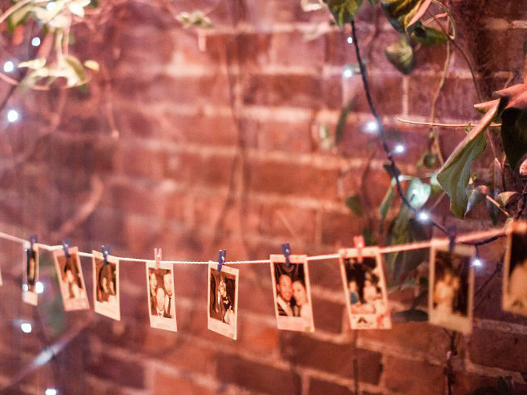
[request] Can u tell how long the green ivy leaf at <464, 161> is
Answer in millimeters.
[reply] 109 millimeters
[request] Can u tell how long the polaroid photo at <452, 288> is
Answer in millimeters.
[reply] 81 millimeters
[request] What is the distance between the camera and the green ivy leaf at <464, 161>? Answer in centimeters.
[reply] 111.0 centimeters
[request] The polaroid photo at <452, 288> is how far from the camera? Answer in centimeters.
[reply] 112.0 centimeters
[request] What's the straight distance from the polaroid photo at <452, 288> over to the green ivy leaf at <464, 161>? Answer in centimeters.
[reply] 12.2 centimeters
